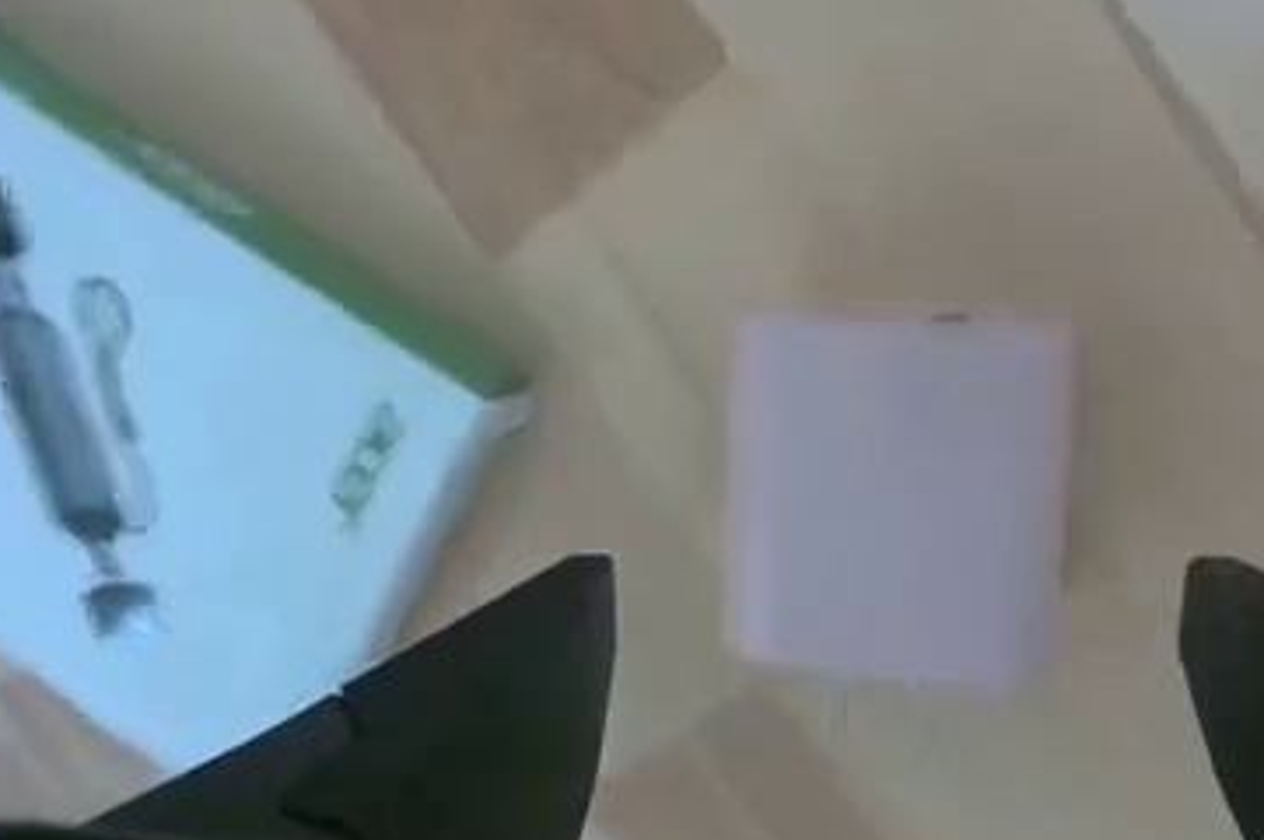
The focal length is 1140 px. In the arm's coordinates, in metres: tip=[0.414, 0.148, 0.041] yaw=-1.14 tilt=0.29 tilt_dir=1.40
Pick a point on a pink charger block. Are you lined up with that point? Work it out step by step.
Pink charger block: at (898, 498)
Where the gripper would land: (936, 513)
Offset right in the picture ≈ -0.005 m
Offset up in the picture ≈ 0.001 m
Picture right, in the arm's axes = (cos(yaw), sin(yaw)) = (cos(-1.14), sin(-1.14)) = (0.418, -0.909)
Picture up, in the arm's axes = (-sin(yaw), cos(yaw)) = (0.909, 0.418)
Move = offset right * picture right + offset up * picture up = -0.005 * (0.418, -0.909) + 0.001 * (0.909, 0.418) = (-0.001, 0.005) m
Target = tip + move = (0.414, 0.148) + (-0.001, 0.005) = (0.413, 0.153) m
Distance to move = sqrt((-0.001)^2 + 0.005^2) = 0.005 m
Lined up (within 0.02 m)? 0.005 < 0.02, so yes
